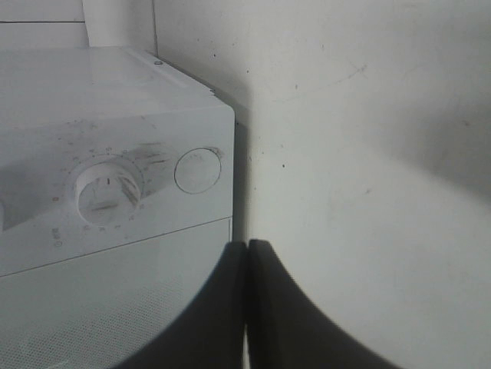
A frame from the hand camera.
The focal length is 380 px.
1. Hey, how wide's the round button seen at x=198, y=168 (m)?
roughly 0.034 m
